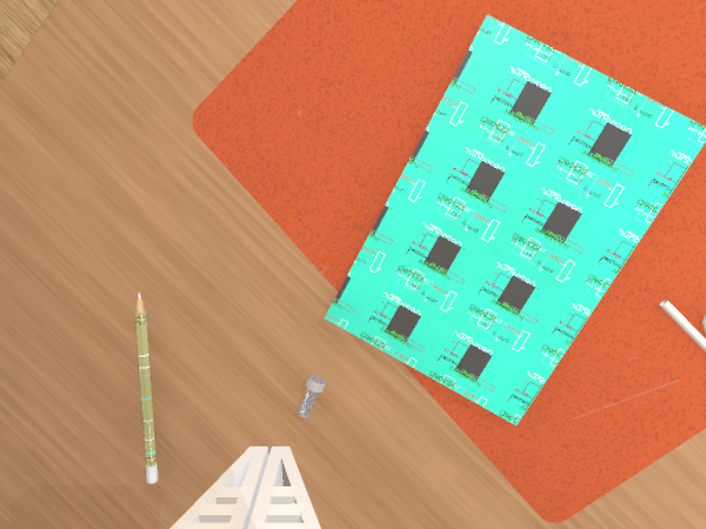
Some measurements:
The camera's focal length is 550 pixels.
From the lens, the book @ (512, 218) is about 12.7 in away.
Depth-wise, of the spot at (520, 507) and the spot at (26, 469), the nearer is the spot at (520, 507).
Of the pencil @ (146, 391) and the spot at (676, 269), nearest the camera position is the spot at (676, 269).
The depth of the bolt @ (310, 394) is 14.4 in.
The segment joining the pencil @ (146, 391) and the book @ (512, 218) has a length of 10.9 in.
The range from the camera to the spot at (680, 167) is 12.0 in.
